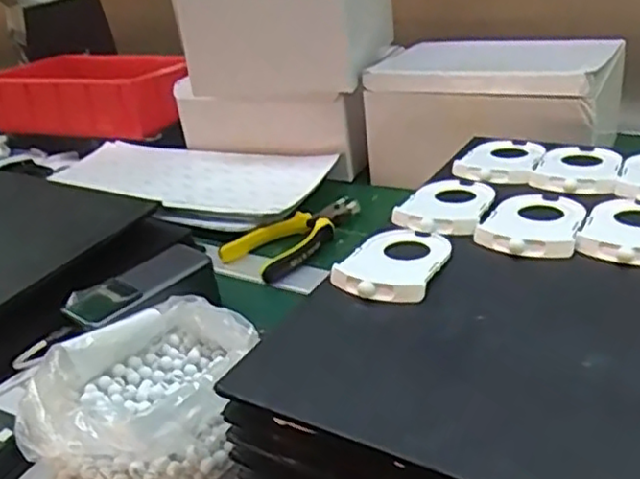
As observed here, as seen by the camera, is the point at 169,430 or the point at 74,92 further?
the point at 74,92

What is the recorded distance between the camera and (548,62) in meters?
0.786

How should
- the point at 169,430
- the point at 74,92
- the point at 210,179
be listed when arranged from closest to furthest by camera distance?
the point at 169,430, the point at 210,179, the point at 74,92

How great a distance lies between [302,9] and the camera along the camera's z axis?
706mm

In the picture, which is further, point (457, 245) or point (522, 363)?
point (457, 245)

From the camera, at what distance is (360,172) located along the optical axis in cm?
81.8

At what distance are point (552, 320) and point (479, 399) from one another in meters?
0.074

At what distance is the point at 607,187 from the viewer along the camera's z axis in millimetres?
472

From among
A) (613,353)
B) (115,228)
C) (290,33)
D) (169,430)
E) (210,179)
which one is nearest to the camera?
(613,353)

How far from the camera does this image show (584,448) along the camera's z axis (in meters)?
0.282

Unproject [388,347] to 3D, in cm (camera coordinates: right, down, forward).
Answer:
(3.5, 5.5, 35.2)

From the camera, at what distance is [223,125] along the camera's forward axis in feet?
2.831

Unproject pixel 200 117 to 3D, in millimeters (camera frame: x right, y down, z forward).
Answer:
(-154, -157, 870)

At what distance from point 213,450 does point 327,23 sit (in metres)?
0.464

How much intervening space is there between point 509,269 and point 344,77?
1.310ft

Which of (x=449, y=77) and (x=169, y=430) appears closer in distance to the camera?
(x=169, y=430)

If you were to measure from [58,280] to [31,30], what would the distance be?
77.3 cm

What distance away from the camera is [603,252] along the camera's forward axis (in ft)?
1.318

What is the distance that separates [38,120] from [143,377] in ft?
2.294

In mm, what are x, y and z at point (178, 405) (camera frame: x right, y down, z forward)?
(-83, 97, 396)

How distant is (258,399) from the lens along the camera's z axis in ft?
1.085

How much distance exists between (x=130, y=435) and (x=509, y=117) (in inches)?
19.04

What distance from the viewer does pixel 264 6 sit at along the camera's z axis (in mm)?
713
